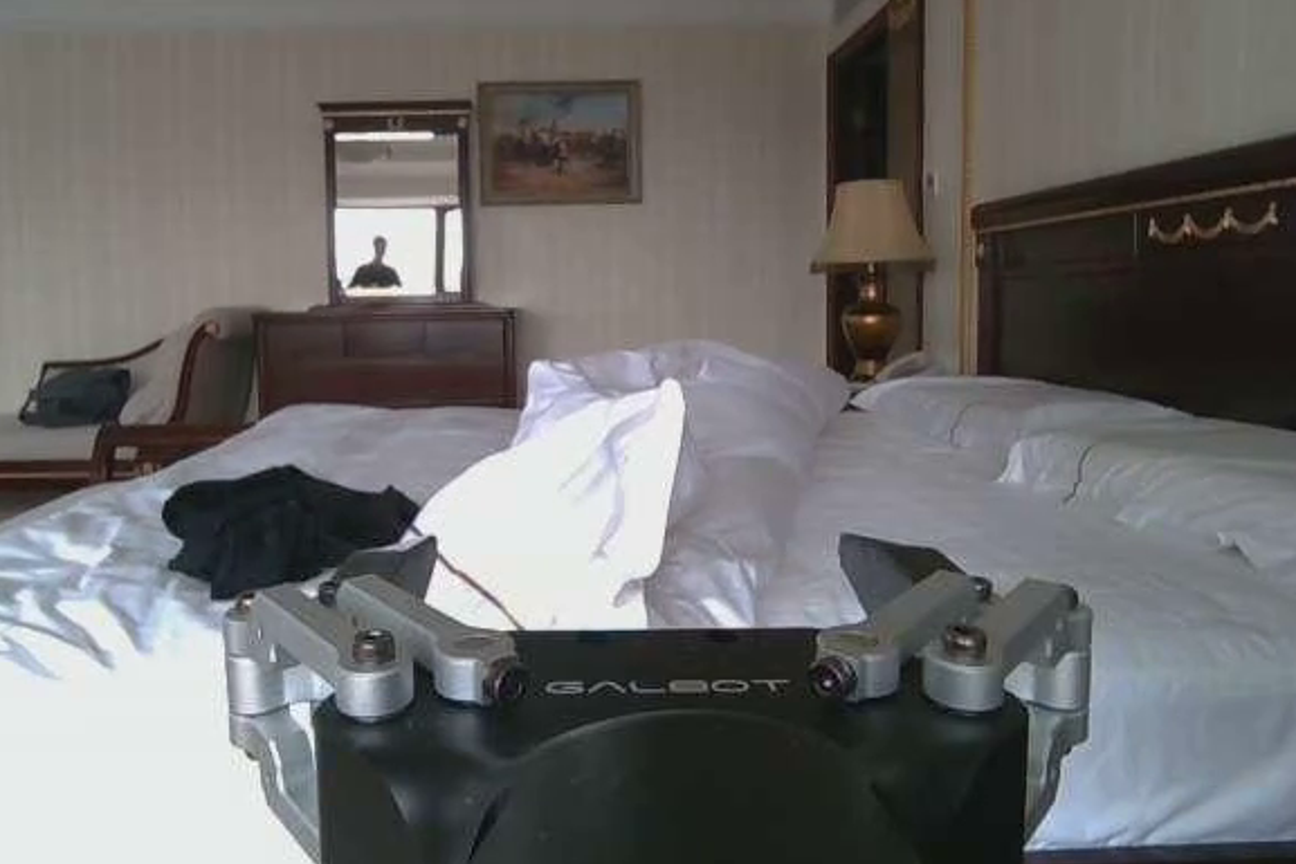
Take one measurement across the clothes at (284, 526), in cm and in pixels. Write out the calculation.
Actual size ≈ 29.5 cm
Endpoints: (183, 546), (413, 502)
Apparent size = √((413 - 183)² + (546 - 502)²) = 234 px
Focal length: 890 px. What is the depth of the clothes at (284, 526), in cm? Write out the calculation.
Depth = focal length · actual size / apparent size = 890 · 29.5 / 234 = 112.2 cm
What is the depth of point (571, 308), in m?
4.453
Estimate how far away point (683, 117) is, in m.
4.418
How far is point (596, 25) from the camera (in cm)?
436.9
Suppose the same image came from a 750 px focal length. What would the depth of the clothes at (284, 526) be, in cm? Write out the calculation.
Depth = focal length · actual size / apparent size = 750 · 29.5 / 234 = 94.6 cm
